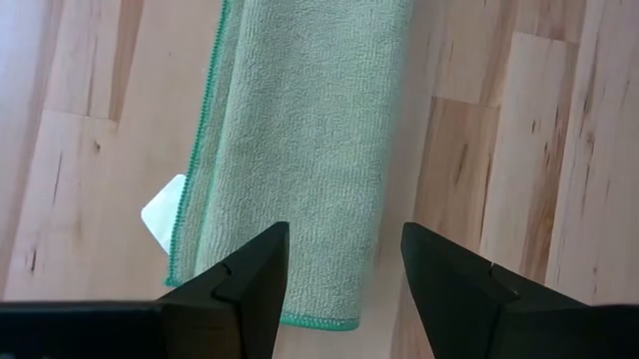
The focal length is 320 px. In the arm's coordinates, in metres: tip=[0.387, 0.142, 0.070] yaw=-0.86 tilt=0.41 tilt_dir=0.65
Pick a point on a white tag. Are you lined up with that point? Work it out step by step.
White tag: pixel (165, 211)
Going straight down, the gripper lands at: (336, 223)
Gap right in the image ~ -0.096 m
Gap up in the image ~ 0.008 m
Image right, in the arm's axes = (cos(yaw), sin(yaw)) = (cos(-0.86), sin(-0.86)) = (0.652, -0.758)
Image up, in the arm's axes = (-sin(yaw), cos(yaw)) = (0.758, 0.652)
Move = gap right * image right + gap up * image up = -0.096 * (0.652, -0.758) + 0.008 * (0.758, 0.652) = (-0.057, 0.078) m
Goal = tip + move = (0.387, 0.142) + (-0.057, 0.078) = (0.330, 0.220) m
Length of the move = sqrt((-0.057)**2 + 0.078**2) = 0.097 m
Lined up (within 0.02 m)? 0.097 >= 0.02, so no
